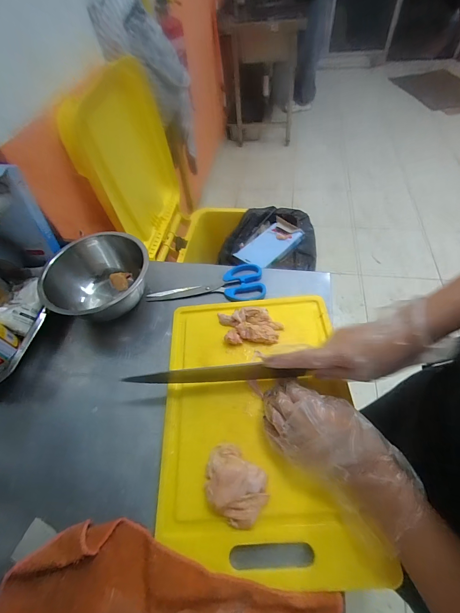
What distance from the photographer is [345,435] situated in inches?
11.37

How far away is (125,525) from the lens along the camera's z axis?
1.055 feet

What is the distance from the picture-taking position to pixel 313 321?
17.68 inches

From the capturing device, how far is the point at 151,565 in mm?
294

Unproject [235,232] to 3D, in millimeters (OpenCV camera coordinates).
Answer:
(20, -252, 981)

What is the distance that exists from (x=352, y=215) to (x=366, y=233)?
1.364ft

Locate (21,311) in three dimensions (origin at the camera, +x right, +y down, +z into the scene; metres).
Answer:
(-0.342, 0.009, 0.472)

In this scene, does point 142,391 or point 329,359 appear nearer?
point 329,359

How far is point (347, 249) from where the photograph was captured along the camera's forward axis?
64.49 inches

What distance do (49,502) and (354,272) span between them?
157.3cm

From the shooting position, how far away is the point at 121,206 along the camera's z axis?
2.634 ft

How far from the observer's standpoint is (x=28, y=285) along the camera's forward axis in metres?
0.51

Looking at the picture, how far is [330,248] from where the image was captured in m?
1.64

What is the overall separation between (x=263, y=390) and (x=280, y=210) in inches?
30.68

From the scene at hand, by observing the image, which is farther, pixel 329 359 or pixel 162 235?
pixel 162 235

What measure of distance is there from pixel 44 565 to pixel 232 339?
320 mm

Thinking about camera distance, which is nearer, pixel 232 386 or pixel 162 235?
pixel 232 386

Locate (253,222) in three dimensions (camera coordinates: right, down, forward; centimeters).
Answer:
(8.1, -29.2, 100.1)

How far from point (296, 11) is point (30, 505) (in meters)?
2.98

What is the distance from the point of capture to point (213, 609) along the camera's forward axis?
0.909 feet

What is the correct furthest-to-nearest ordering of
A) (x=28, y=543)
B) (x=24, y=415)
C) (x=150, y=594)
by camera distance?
(x=24, y=415), (x=28, y=543), (x=150, y=594)

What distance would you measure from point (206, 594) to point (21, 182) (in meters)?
0.60

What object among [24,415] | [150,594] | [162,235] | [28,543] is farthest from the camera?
[162,235]
